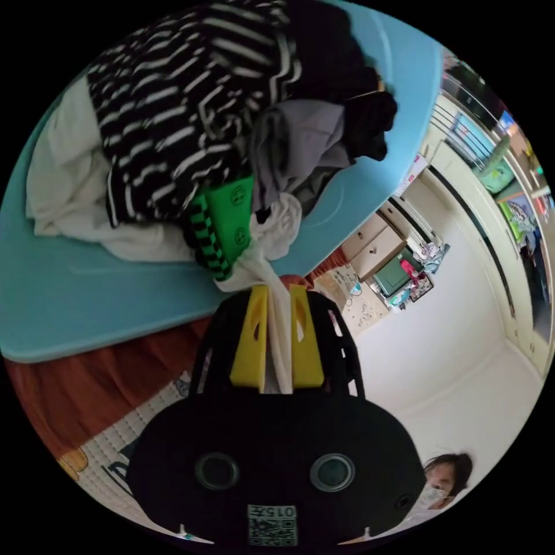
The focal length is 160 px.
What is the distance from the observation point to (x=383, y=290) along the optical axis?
1444mm

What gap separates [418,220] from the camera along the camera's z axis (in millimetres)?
1014

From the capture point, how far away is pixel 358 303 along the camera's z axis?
1701 millimetres

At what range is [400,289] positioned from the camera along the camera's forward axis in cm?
133.9

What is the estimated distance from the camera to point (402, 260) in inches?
49.36

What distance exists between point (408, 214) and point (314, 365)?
1586mm

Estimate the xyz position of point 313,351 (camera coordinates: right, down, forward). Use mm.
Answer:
(16, 33, 74)

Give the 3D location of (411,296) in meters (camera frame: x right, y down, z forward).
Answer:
(1.358, 0.142, 1.359)

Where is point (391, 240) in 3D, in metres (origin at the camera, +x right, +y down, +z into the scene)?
(0.903, -0.345, 1.113)

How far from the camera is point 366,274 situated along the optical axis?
1.263m

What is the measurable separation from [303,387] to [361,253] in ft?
4.652

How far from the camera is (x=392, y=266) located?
133.5cm

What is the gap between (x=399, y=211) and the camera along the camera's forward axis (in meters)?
1.097

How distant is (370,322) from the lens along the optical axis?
66.19 inches
